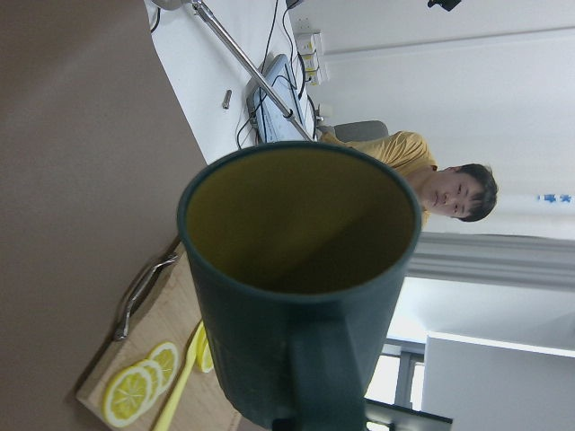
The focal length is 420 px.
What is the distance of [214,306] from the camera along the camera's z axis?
4.42 inches

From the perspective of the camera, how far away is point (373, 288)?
102mm

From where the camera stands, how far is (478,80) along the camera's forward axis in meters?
2.153

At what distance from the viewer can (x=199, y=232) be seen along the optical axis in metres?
0.141

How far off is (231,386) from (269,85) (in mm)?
800

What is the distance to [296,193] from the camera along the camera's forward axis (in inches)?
6.08

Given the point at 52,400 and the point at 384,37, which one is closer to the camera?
the point at 52,400

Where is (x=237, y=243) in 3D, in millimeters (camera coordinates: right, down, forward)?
(-19, 10, 160)

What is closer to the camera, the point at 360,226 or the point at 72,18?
the point at 360,226

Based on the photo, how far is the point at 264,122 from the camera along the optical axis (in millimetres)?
912

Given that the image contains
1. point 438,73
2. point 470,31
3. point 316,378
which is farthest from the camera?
point 438,73

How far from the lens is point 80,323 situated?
1.288 feet

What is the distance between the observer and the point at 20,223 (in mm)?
335

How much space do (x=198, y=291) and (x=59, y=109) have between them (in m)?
0.323

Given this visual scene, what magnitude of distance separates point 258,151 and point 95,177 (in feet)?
1.032

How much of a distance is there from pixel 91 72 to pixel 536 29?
2.210 m

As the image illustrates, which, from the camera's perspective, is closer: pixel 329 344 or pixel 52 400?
pixel 329 344

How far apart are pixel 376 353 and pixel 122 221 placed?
1.219 ft

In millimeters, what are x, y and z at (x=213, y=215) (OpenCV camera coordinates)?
(-26, -1, 146)

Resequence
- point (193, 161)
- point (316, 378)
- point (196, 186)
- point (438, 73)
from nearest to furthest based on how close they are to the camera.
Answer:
point (316, 378) < point (196, 186) < point (193, 161) < point (438, 73)

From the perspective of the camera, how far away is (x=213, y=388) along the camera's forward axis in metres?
0.583

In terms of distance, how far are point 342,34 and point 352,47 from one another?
8.2 centimetres

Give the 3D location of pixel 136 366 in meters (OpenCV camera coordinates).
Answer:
(-0.156, 0.153, 0.430)
